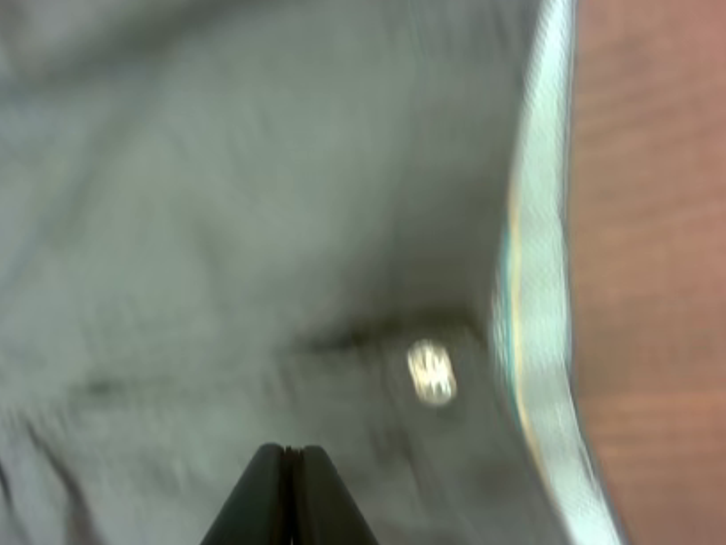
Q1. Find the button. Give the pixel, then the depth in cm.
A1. (432, 370), 22.9 centimetres

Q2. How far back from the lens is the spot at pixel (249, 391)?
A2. Estimated at 23.6 centimetres.

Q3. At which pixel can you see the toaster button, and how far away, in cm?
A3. I'd need a view that shows the toaster button, and this one doesn't.

